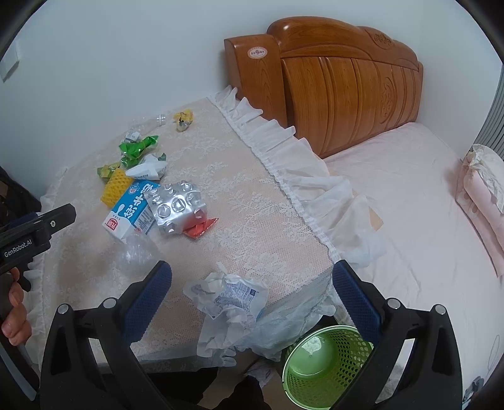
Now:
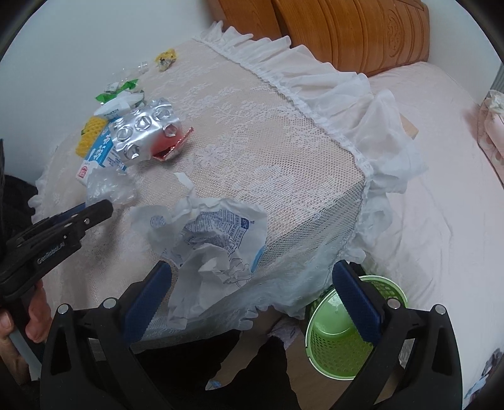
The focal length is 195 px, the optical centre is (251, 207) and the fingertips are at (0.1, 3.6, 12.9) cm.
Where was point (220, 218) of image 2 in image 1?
[237, 287]
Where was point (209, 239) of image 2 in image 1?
[231, 302]
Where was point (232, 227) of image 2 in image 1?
[244, 294]
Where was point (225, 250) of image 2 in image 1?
[244, 310]
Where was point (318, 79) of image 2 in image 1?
[312, 181]
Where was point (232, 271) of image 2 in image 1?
[247, 322]
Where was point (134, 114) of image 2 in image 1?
[169, 192]
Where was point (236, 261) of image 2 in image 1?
[249, 316]
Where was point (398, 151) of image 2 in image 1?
[361, 246]
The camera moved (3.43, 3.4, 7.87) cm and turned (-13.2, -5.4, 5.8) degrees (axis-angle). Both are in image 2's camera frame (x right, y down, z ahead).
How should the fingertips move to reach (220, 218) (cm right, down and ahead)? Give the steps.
Same point in image 1: (237, 287)
Lens distortion: small
Without the rotation = (237, 287) rotated by (13.2, 5.4, -5.8) degrees = (261, 238)
Disparity in x = 261 - 220 = 41 px
Pixels from centre = 261 - 251 = 10 px
Depth = (focal length * move right - pixels from centre * move ahead) / disparity = (195 * 3.43 - 10 * 7.87) / 41 = (668.85 - 78.7) / 41 = 590.15 / 41 = 14.4 cm
Right of the camera = (x - centre x) * depth / focal length = (220 - 251) * 14.4 / 195 = -2.3 cm
Down from the camera = (y - centre y) * depth / focal length = (218 - 207) * 14.4 / 195 = 0.8 cm
From the fingertips = (right, down, depth) - fingertips = (-2.3, 0.8, 14.4) - (0.1, 3.6, 12.9) = (-2.4, -2.8, 1.5) cm
If I closed now, would that point be between the fingertips? no
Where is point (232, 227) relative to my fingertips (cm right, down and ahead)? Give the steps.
Same point in image 1: (244, 294)
Lens distortion: small
Without the rotation = (244, 294) rotated by (13.2, 5.4, -5.8) degrees = (268, 244)
Disparity in x = 268 - 232 = 36 px
Pixels from centre = 268 - 251 = 17 px
Depth = (focal length * move right - pixels from centre * move ahead) / disparity = (195 * 3.43 - 17 * 7.87) / 36 = (668.85 - 133.79) / 36 = 535.06 / 36 = 14.9 cm
Right of the camera = (x - centre x) * depth / focal length = (232 - 251) * 14.9 / 195 = -1.5 cm
Down from the camera = (y - centre y) * depth / focal length = (227 - 207) * 14.9 / 195 = 1.5 cm
From the fingertips = (right, down, depth) - fingertips = (-1.5, 1.5, 14.9) - (0.1, 3.6, 12.9) = (-1.6, -2.1, 2.0) cm
If I closed now, would that point be between the fingertips? no
